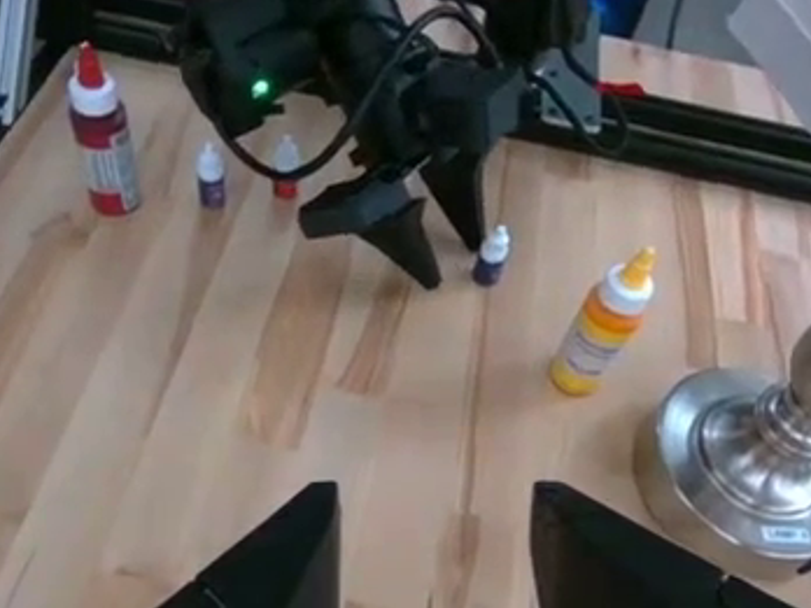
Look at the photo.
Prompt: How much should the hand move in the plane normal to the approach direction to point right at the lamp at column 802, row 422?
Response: 21.0 cm to the right, then 9.6 cm down

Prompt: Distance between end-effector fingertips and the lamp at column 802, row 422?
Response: approx. 35.5 cm

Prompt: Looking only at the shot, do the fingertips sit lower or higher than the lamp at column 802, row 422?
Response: lower

